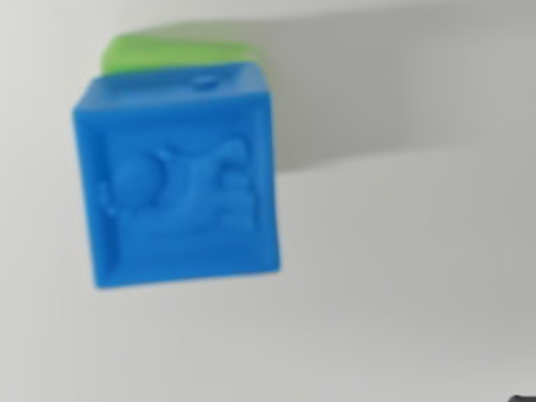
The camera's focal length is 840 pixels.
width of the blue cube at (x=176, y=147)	5.2 cm
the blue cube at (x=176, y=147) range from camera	23.3 cm
